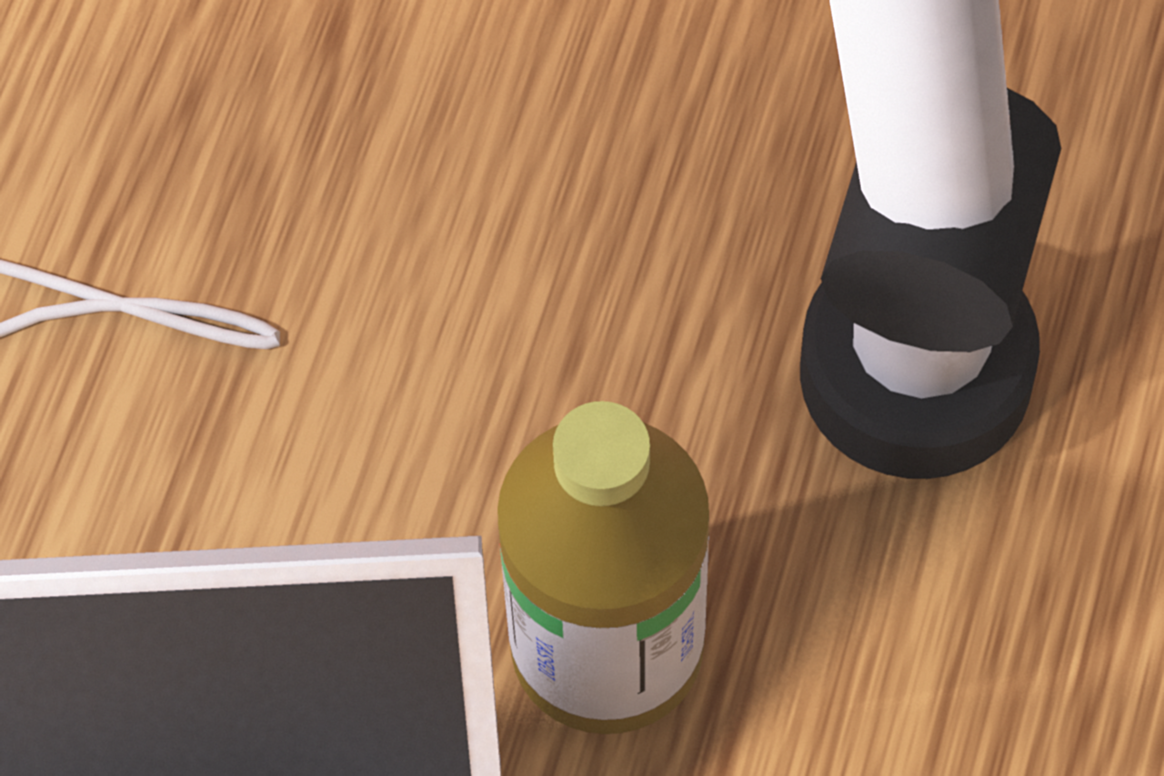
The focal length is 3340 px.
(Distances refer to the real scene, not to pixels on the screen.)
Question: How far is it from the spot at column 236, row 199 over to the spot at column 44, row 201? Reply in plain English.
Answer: Taking depth into account, the spot at column 236, row 199 and the spot at column 44, row 201 are 0.07 metres apart.

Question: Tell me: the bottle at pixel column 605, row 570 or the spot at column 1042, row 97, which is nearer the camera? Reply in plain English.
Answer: When the bottle at pixel column 605, row 570 and the spot at column 1042, row 97 are compared by distance to the camera, the closer is the bottle at pixel column 605, row 570.

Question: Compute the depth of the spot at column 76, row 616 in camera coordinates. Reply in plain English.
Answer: The distance from the camera to the spot at column 76, row 616 is 0.98 metres.

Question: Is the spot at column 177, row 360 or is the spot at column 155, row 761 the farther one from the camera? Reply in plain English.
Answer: Of the spot at column 177, row 360 and the spot at column 155, row 761, the one farther from the camera is the spot at column 177, row 360.

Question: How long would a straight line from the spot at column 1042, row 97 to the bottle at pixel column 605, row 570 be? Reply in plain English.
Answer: Measured in 3D, the distance from the spot at column 1042, row 97 to the bottle at pixel column 605, row 570 is 0.33 metres.

